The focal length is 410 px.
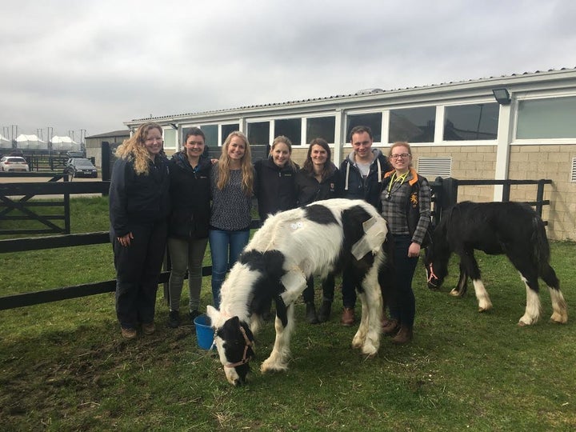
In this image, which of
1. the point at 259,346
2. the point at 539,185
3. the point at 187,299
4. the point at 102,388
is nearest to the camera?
the point at 102,388

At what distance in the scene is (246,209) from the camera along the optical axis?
439 cm

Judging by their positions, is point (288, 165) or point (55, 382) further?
point (288, 165)

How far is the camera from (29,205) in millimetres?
9023

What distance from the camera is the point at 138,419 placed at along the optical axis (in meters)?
2.96

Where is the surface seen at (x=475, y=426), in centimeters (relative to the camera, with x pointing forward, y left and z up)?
(288, -133, -148)

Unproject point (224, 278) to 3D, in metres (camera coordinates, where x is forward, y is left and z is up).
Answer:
(4.50, 0.70, -0.69)

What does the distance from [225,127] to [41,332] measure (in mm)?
14937

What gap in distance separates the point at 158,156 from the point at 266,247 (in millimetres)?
1567

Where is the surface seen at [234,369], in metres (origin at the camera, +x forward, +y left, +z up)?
(3.30, 0.44, -1.24)

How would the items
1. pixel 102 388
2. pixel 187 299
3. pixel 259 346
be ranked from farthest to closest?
pixel 187 299 > pixel 259 346 > pixel 102 388

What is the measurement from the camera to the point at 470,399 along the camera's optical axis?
322 centimetres

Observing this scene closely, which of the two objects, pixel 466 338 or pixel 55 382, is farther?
pixel 466 338

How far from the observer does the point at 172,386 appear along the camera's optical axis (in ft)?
11.1

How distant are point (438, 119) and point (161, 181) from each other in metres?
9.34

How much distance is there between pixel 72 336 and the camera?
173 inches

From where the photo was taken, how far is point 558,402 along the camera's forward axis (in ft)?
10.4

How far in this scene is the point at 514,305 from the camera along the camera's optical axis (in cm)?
549

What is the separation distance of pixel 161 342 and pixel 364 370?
2087mm

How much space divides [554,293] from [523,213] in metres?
1.00

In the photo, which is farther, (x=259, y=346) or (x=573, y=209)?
(x=573, y=209)

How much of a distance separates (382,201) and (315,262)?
43.7 inches

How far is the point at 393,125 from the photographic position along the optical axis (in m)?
12.4
